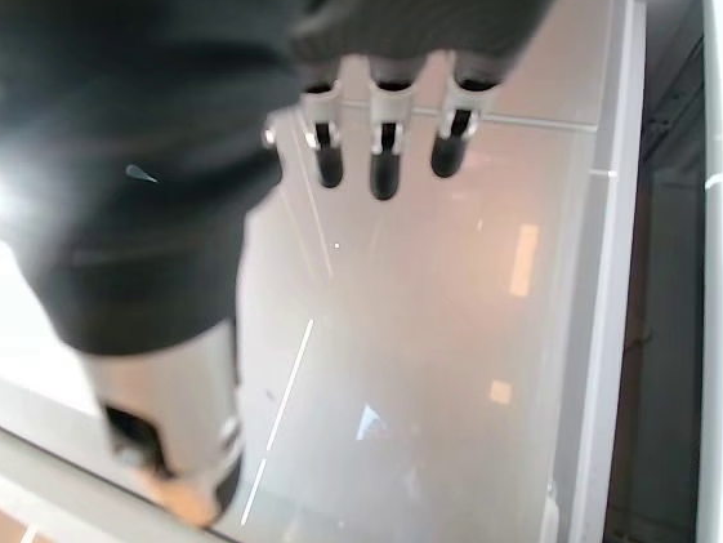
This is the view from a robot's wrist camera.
Question: Can you tell if the spot at (157, 477) is closer to the camera than the spot at (465, 523)? Return a boolean.
Answer: true

Question: depth from camera for the spot at (150, 467)
Answer: about 7.3 cm

Question: What is the Euclidean distance between the spot at (157, 477) and the spot at (150, 467)?
Answer: about 0.4 cm

Question: Check: the spot at (240, 155) nearer than 2 cm to camera? Return a boolean.
Answer: false

Question: Can you measure the spot at (77, 48) to the spot at (116, 214)?
Answer: about 1.9 cm

Question: Ranking the spot at (77, 48) and the spot at (459, 493) by distance from the camera, which comes out farther?
Answer: the spot at (459, 493)

Question: Tell me if the spot at (116, 214) is beyond 7 cm from the camera. Return a boolean.
Answer: false

